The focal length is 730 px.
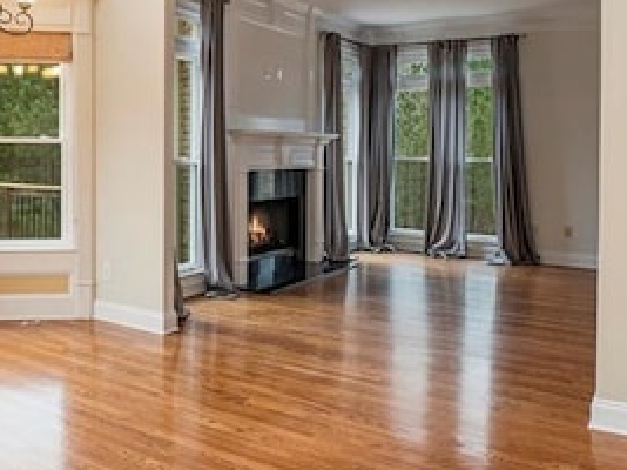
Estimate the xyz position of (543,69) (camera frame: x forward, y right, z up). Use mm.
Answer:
(9463, 2819, 2106)

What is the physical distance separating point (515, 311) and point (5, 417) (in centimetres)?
448

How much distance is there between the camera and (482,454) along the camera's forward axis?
3.46m

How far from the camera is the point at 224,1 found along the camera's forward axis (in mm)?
6575

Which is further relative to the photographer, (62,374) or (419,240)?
(419,240)

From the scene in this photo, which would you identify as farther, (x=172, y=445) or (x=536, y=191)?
(x=536, y=191)

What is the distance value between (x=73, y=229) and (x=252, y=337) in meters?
1.61

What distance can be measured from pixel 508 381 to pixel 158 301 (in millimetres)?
2373

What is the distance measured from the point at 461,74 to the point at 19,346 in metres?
6.93

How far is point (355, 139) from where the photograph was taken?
10274 mm

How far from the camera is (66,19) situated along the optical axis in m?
5.25

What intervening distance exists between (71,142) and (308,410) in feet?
9.39

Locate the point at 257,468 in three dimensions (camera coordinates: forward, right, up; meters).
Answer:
(3.15, -0.26, -0.97)

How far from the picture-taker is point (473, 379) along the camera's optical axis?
4.59 m

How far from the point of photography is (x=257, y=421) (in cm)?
369

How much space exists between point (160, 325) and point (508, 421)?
8.08 feet

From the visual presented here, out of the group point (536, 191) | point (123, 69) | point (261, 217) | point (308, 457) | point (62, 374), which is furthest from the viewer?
point (536, 191)

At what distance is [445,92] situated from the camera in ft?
32.1

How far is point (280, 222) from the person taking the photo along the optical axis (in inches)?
328

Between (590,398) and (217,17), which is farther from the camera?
(217,17)

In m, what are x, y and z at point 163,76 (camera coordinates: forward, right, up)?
(5.12, -1.10, 1.16)

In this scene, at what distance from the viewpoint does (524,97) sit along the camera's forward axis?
958 centimetres

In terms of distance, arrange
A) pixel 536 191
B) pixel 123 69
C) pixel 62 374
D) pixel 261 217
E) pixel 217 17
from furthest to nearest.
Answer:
pixel 536 191 > pixel 261 217 > pixel 217 17 > pixel 123 69 > pixel 62 374
